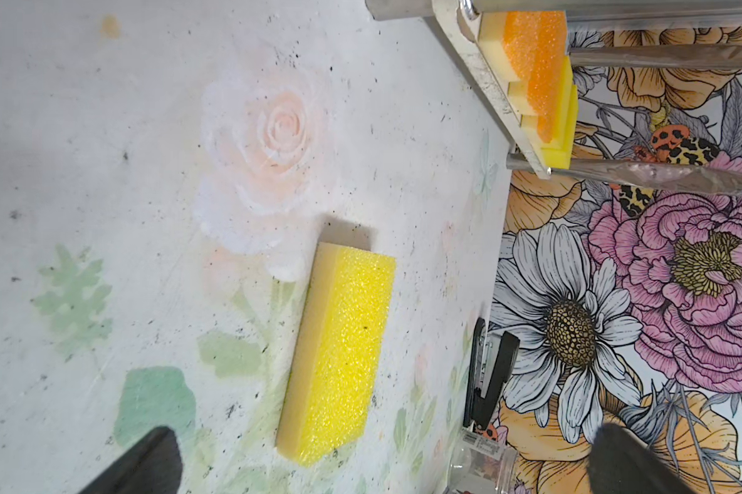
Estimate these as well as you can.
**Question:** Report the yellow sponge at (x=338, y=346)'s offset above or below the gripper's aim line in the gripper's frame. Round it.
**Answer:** 0.09 m down.

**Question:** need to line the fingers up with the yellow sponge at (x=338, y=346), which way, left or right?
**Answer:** Left.

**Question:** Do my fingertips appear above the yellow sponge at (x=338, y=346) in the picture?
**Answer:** No.

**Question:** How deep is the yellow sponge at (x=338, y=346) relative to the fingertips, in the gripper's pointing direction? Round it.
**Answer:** 0.12 m.

